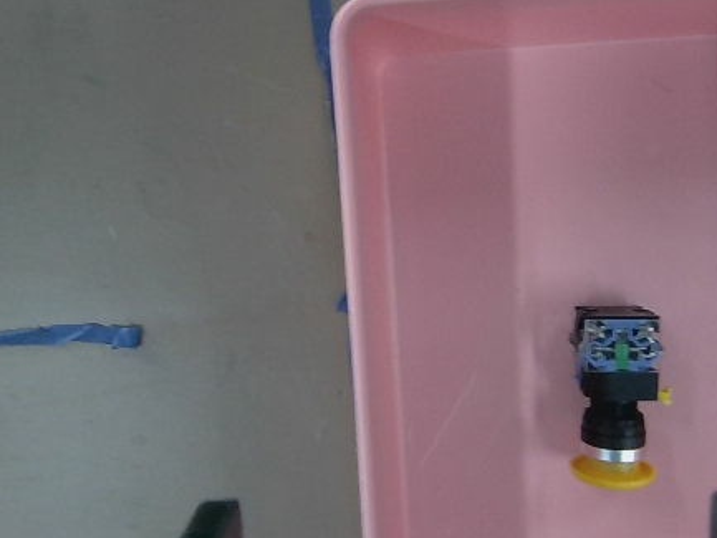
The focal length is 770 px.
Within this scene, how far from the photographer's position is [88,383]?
1.250 feet

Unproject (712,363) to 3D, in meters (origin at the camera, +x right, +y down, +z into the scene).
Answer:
(0.167, 0.045, 0.354)

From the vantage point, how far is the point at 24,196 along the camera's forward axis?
0.368 metres

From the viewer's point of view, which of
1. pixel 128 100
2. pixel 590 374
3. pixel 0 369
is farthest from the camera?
pixel 0 369

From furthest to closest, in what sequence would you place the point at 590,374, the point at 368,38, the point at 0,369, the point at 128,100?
the point at 0,369
the point at 128,100
the point at 590,374
the point at 368,38

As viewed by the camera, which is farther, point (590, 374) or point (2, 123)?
point (2, 123)

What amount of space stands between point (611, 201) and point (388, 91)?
0.114 metres

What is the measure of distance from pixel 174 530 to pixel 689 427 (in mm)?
255

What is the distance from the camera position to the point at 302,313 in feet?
1.202

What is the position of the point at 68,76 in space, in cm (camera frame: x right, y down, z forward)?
(-13.2, -8.8, 35.7)

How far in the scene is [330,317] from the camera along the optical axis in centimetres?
36.6

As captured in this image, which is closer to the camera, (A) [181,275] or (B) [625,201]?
(B) [625,201]

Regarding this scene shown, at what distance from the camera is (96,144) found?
0.361 m

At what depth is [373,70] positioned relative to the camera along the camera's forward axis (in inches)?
13.42

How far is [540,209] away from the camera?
1.143ft

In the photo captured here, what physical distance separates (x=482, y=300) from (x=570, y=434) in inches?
3.07

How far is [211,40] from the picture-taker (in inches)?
13.73

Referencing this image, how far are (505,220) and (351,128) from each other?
0.397ft

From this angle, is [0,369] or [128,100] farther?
[0,369]

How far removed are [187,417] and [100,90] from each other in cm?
15.9

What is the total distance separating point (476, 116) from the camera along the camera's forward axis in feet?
1.129

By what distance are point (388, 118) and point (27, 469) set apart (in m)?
0.245

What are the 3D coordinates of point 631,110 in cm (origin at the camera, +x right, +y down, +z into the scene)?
(12.3, -7.2, 33.8)
